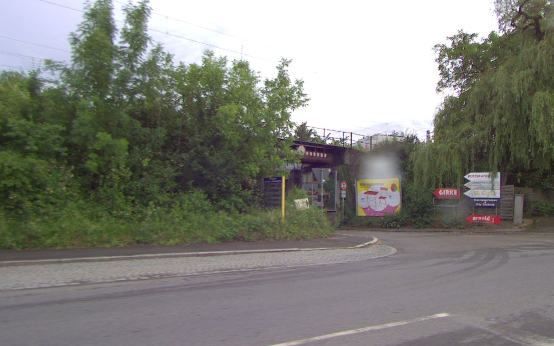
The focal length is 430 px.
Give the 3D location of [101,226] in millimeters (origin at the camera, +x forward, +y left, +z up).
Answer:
(11769, 4778, -1414)

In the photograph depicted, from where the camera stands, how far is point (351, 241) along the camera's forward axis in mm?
13904

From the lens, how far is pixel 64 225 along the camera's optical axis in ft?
37.2

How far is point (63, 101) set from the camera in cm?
1319

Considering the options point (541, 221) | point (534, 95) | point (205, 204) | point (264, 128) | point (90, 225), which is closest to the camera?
point (90, 225)

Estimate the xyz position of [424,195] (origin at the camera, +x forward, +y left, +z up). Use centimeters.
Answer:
(2597, -899, -131)

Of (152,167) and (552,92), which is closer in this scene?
(152,167)

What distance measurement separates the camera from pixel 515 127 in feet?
76.7

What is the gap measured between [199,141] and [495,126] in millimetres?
17549

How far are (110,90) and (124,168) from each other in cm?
232

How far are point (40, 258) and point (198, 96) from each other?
8.89m

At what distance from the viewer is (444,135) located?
27.7 metres

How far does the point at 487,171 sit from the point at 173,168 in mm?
17902

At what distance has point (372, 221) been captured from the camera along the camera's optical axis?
28.8m

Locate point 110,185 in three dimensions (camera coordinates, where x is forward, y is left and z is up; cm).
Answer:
(1319, 505, -38)

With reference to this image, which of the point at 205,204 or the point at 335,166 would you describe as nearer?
the point at 205,204

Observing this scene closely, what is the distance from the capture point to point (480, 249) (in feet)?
35.5

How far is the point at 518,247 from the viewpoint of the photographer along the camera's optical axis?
1162 cm

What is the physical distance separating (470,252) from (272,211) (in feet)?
21.7

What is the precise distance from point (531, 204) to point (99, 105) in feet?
100

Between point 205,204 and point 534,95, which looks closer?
point 205,204

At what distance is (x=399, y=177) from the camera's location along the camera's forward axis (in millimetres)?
29996

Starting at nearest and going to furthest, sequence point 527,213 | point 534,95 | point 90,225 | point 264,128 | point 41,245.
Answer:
point 41,245
point 90,225
point 264,128
point 534,95
point 527,213
